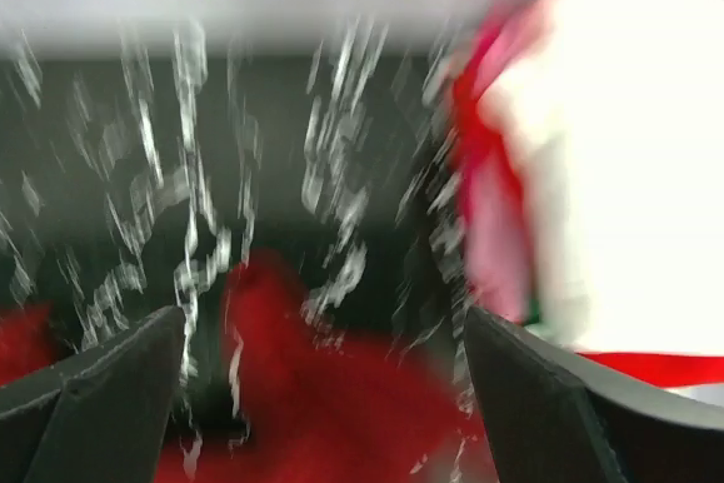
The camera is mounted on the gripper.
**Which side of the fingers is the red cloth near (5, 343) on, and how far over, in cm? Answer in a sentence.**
The lateral offset of the red cloth near (5, 343) from the gripper fingertips is 24 cm to the left.

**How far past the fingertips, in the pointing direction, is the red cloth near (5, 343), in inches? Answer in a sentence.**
The along-axis distance from the fingertips to the red cloth near (5, 343) works out to 4 in.

